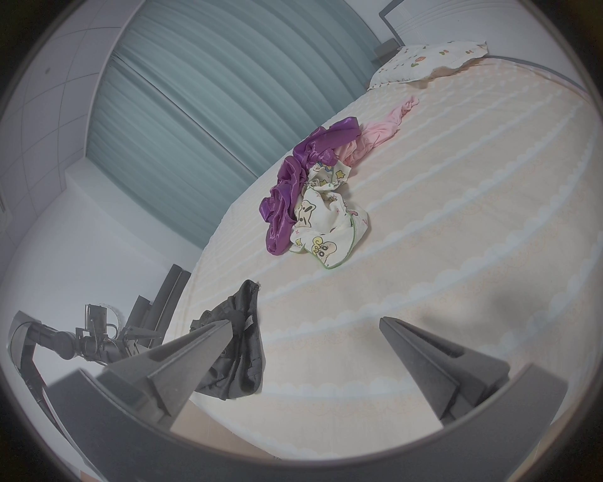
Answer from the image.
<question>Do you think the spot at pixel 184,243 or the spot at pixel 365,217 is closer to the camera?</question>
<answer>the spot at pixel 365,217</answer>
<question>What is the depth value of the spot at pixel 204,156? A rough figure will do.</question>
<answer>about 1436 mm</answer>
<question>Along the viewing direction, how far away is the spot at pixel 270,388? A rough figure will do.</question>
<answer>about 170 mm</answer>
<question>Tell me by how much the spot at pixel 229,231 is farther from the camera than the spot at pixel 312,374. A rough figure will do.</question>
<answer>about 686 mm</answer>
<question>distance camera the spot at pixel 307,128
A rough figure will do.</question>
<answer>about 1277 mm</answer>
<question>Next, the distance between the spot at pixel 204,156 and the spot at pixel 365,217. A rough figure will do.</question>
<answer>about 1847 mm</answer>
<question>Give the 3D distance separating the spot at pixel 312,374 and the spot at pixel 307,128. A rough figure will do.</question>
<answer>about 1615 mm</answer>
